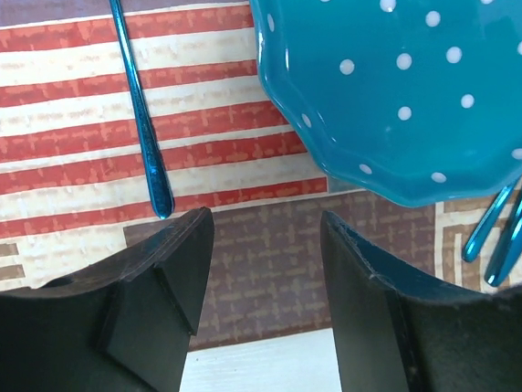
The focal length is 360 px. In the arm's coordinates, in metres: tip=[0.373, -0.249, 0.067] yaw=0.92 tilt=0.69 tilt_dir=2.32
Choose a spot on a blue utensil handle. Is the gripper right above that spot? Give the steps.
Blue utensil handle: at (513, 240)
Going straight down, the gripper lands at: (253, 185)
Offset right in the picture ≈ 0.167 m
Offset up in the picture ≈ -0.041 m
Picture right, in the arm's axes = (cos(yaw), sin(yaw)) = (cos(0.92), sin(0.92)) = (0.606, 0.796)
Picture up, in the arm's axes = (-sin(yaw), cos(yaw)) = (-0.796, 0.606)
Move = offset right × picture right + offset up × picture up = 0.167 × (0.606, 0.796) + (-0.041) × (-0.796, 0.606) = (0.134, 0.108) m
New position = tip + move = (0.373, -0.249) + (0.134, 0.108) = (0.507, -0.141) m
Distance to move = √(0.134² + 0.108²) = 0.172 m
Lined up (within 0.02 m)? 0.172 ≥ 0.02, so no
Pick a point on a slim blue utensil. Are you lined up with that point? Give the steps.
Slim blue utensil: at (158, 186)
Going straight down, the gripper lands at: (253, 185)
Offset right in the picture ≈ -0.051 m
Offset up in the picture ≈ 0.000 m
Picture right, in the arm's axes = (cos(yaw), sin(yaw)) = (cos(0.92), sin(0.92)) = (0.606, 0.796)
Picture up, in the arm's axes = (-sin(yaw), cos(yaw)) = (-0.796, 0.606)
Move = offset right × picture right + offset up × picture up = -0.051 × (0.606, 0.796) + 0.000 × (-0.796, 0.606) = (-0.031, -0.041) m
New position = tip + move = (0.373, -0.249) + (-0.031, -0.041) = (0.342, -0.290) m
Distance to move = √((-0.031)² + (-0.041)²) = 0.051 m
Lined up (within 0.02 m)? 0.051 ≥ 0.02, so no
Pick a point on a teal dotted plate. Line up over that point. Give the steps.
Teal dotted plate: at (410, 67)
Going straight down, the gripper lands at: (253, 185)
Offset right in the picture ≈ 0.082 m
Offset up in the picture ≈ 0.064 m
Picture right, in the arm's axes = (cos(yaw), sin(yaw)) = (cos(0.92), sin(0.92)) = (0.606, 0.796)
Picture up, in the arm's axes = (-sin(yaw), cos(yaw)) = (-0.796, 0.606)
Move = offset right × picture right + offset up × picture up = 0.082 × (0.606, 0.796) + 0.064 × (-0.796, 0.606) = (-0.001, 0.104) m
New position = tip + move = (0.373, -0.249) + (-0.001, 0.104) = (0.372, -0.145) m
Distance to move = √((-0.001)² + 0.104²) = 0.104 m
Lined up already (within 0.02 m)? 0.104 ≥ 0.02, so no
